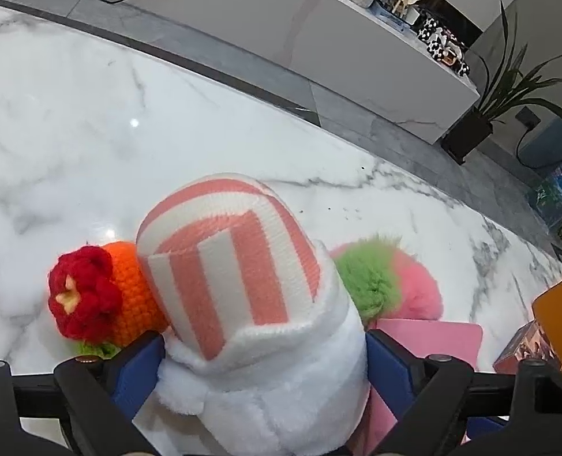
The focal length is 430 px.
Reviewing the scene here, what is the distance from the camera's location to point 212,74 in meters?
1.12

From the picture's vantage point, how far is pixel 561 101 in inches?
72.61

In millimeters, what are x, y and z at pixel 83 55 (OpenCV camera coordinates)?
(-141, -125, 269)

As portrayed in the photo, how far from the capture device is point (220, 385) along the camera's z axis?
0.13m

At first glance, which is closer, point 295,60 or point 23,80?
point 23,80

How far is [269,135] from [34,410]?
0.28 meters

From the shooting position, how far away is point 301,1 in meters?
1.18

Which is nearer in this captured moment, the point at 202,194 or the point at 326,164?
the point at 202,194

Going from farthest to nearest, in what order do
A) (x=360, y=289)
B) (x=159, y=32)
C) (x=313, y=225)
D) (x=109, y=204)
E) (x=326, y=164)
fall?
1. (x=159, y=32)
2. (x=326, y=164)
3. (x=313, y=225)
4. (x=109, y=204)
5. (x=360, y=289)

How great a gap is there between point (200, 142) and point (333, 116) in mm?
1135

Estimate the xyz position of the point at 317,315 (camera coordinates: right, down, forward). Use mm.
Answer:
(11, 26, 124)

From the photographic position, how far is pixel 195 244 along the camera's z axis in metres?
0.12

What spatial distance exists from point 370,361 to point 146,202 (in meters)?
0.15

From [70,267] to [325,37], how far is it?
1.33m

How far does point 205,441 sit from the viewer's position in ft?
0.55

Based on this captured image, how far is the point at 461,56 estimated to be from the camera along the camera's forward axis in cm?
144.8

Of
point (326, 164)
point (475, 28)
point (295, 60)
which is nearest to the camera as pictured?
point (326, 164)

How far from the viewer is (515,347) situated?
1.019ft

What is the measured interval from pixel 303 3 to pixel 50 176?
119.9 centimetres

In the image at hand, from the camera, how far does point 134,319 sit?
0.461 ft

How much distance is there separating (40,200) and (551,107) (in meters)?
1.71

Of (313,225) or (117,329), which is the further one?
(313,225)

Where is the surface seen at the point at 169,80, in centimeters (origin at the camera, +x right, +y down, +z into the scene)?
(-8.2, -11.1, 30.2)
